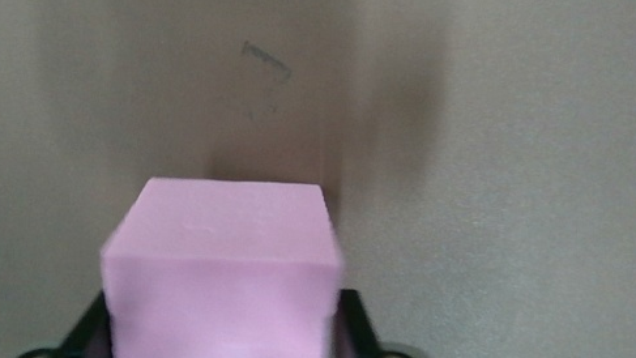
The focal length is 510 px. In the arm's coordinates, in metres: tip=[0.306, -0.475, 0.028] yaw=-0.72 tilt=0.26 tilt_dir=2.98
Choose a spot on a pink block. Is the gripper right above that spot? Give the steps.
Pink block: at (222, 316)
Going straight down, the gripper lands at: (229, 330)
Offset right in the image ≈ 0.007 m
Offset up in the image ≈ 0.022 m
Image right, in the arm's axes = (cos(yaw), sin(yaw)) = (cos(-0.72), sin(-0.72)) = (0.752, -0.659)
Image up, in the arm's axes = (-sin(yaw), cos(yaw)) = (0.659, 0.752)
Move = offset right * image right + offset up * image up = 0.007 * (0.752, -0.659) + 0.022 * (0.659, 0.752) = (0.020, 0.012) m
Goal = tip + move = (0.306, -0.475) + (0.020, 0.012) = (0.326, -0.463) m
Distance to move = sqrt(0.020^2 + 0.012^2) = 0.023 m
Lined up (within 0.02 m)? 0.023 >= 0.02, so no
